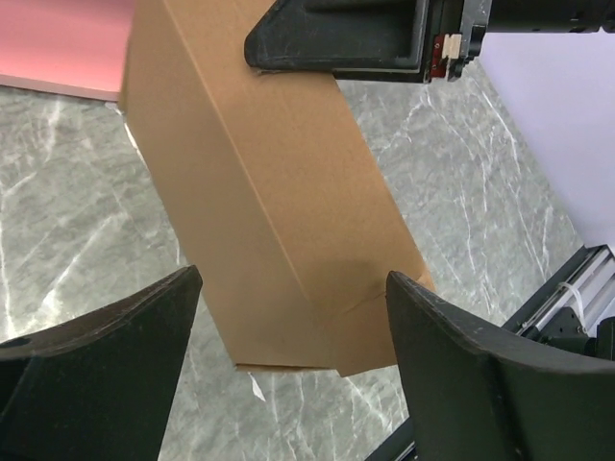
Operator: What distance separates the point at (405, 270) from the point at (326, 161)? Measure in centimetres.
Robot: Looks like 6.1 centimetres.
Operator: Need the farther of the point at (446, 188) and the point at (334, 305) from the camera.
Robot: Probably the point at (446, 188).
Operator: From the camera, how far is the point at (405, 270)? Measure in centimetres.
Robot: Depth: 17.0 centimetres.
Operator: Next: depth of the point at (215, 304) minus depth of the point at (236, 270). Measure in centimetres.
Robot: by 7.5 centimetres
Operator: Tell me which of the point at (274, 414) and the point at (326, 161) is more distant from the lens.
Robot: The point at (274, 414) is further away.
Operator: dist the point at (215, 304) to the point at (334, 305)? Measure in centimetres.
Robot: Somewhere around 17.1 centimetres.
